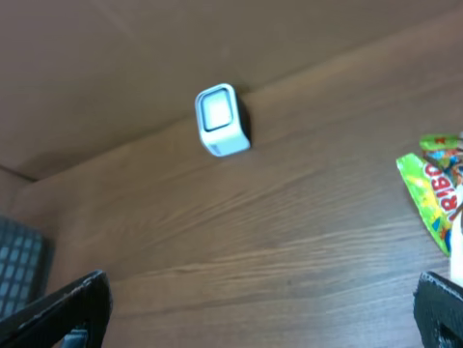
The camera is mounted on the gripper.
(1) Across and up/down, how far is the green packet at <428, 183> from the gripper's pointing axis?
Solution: Right 21.7 cm and down 11.1 cm
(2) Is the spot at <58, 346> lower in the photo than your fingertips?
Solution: Yes
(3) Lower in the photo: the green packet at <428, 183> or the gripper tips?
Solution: The gripper tips
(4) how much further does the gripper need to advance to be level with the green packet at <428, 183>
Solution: ~29.6 cm
